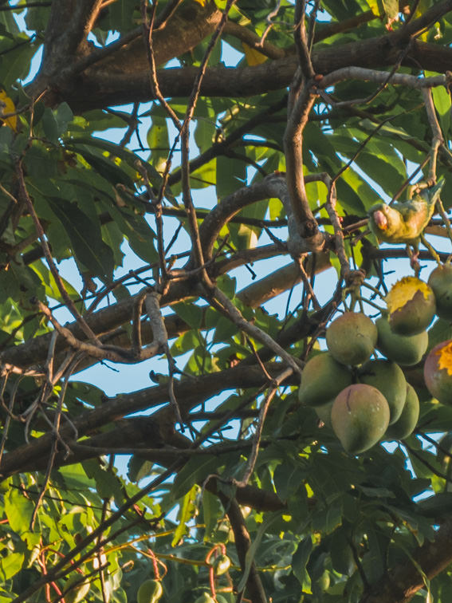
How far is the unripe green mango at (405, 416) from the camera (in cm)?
1217.0
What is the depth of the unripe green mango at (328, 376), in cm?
1206.3
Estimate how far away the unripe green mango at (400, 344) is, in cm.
1200.1
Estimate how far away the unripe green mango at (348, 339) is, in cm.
1196.4
